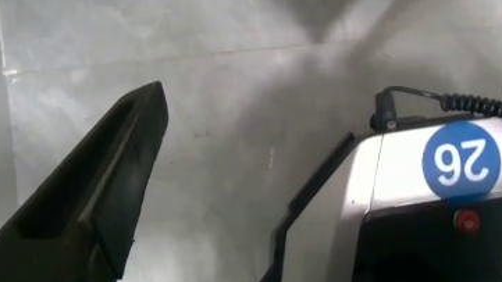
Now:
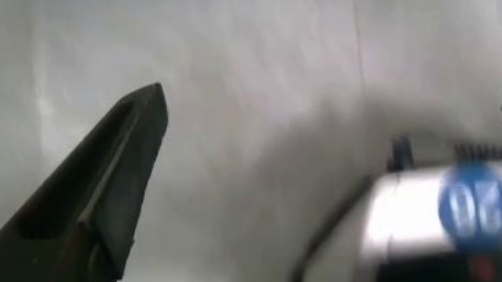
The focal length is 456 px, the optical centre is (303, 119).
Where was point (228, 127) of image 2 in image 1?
[205, 85]
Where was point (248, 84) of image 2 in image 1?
[224, 39]
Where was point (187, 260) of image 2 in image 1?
[170, 223]
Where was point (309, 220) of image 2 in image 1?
[293, 178]
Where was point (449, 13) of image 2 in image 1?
out of view
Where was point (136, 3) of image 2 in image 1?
out of view
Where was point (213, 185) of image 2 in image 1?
[192, 146]
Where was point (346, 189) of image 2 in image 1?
[330, 146]
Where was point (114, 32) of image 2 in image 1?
out of view
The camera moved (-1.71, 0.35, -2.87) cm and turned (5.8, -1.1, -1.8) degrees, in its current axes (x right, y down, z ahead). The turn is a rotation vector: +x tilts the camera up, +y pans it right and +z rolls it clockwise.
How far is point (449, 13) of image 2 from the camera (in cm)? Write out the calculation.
Same point in image 1: out of view, so can't triangulate
Depth by eye ~ 81.1 cm
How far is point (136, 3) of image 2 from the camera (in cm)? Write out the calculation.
Same point in image 1: out of view, so can't triangulate
Depth by eye ~ 76.8 cm
